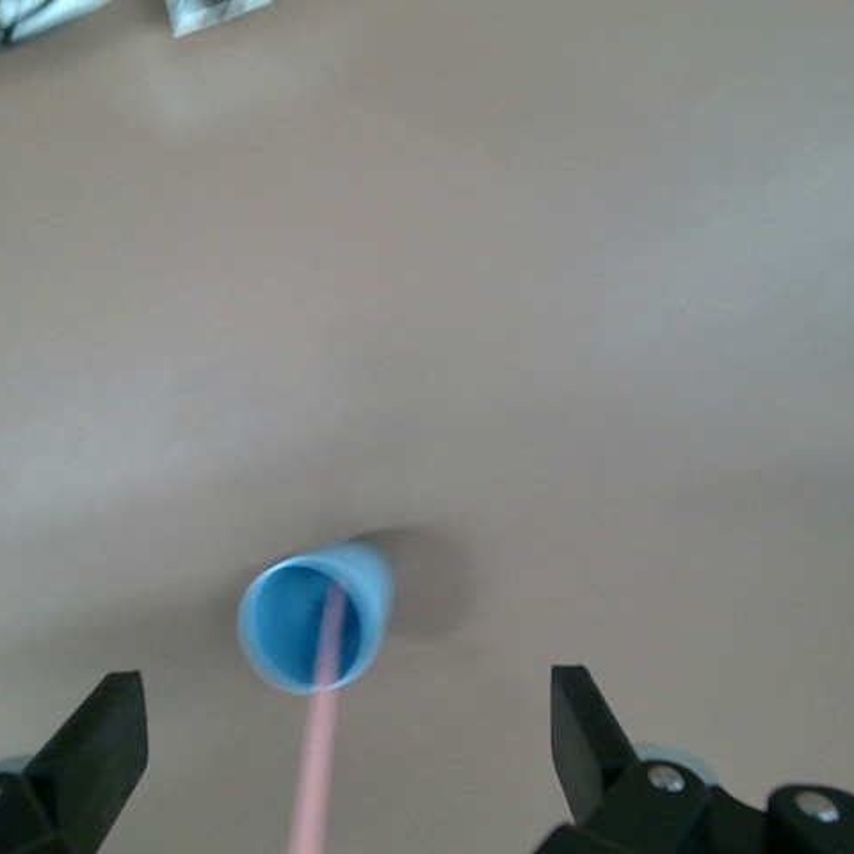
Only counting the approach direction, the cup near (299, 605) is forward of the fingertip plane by 0.289 m.
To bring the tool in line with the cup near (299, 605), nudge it left.
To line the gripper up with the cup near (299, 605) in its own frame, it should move 0.051 m to the left and 0.092 m down.
